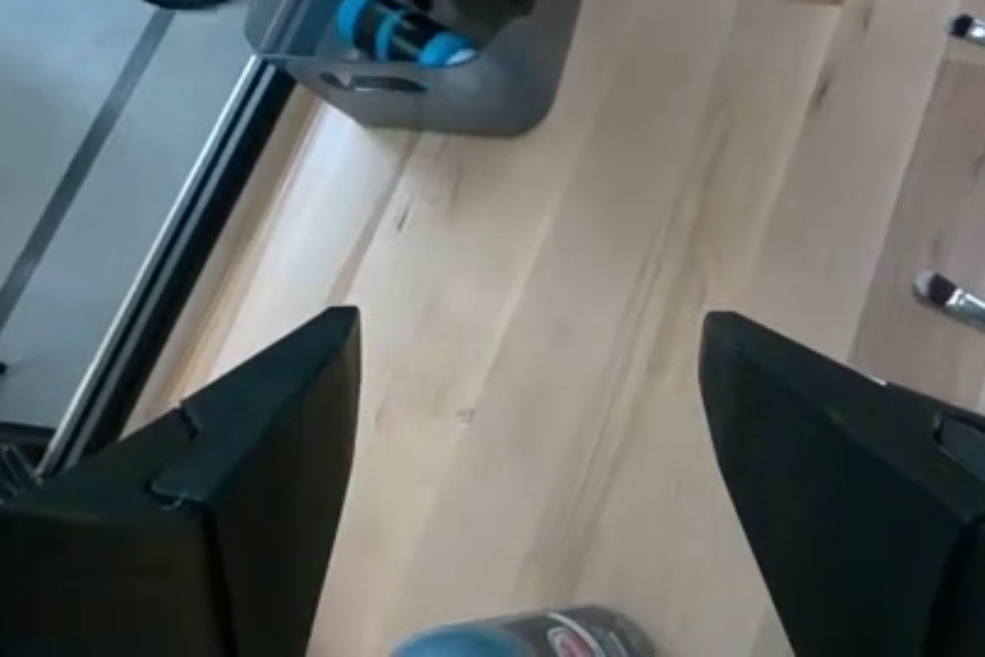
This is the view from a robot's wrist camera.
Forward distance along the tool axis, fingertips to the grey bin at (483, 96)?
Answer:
About 0.265 m along the axis.
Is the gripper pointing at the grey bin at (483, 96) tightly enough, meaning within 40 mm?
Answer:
Yep
